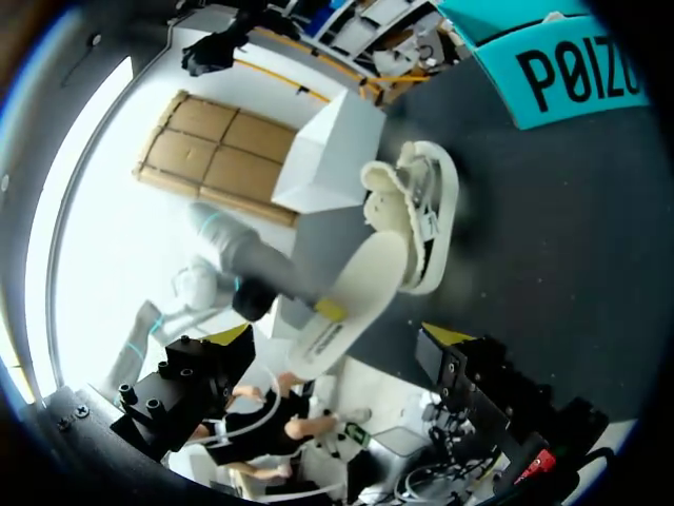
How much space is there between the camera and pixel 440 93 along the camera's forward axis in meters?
0.38

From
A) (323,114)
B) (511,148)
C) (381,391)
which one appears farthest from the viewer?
(381,391)

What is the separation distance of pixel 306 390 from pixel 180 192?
1838mm

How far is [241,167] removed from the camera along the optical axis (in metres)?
1.41

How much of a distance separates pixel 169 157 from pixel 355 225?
4.901ft

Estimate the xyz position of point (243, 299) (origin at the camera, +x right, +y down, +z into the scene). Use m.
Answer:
(-0.134, 0.071, 0.295)

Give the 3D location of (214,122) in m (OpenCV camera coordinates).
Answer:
(-0.937, -0.974, 1.312)

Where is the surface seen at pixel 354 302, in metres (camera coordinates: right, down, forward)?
(0.023, 0.069, 0.292)

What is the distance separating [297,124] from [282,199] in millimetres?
1446

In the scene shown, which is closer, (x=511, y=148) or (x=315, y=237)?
(x=511, y=148)

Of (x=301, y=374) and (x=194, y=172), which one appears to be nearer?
(x=301, y=374)

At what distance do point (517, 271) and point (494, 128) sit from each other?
0.24 metres

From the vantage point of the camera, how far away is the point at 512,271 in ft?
0.69

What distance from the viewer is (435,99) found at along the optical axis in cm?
38.9

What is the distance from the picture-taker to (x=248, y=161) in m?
1.44

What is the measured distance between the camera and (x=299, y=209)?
78.5 centimetres

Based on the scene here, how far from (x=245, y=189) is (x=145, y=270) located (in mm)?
949

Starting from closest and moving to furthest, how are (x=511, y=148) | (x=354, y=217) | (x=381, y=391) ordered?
1. (x=511, y=148)
2. (x=354, y=217)
3. (x=381, y=391)

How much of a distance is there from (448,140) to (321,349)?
1.352 feet

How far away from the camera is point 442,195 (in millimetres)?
292

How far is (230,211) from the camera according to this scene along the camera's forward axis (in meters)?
1.48

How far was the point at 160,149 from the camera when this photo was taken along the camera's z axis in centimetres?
110.1

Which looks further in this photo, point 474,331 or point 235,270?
point 235,270
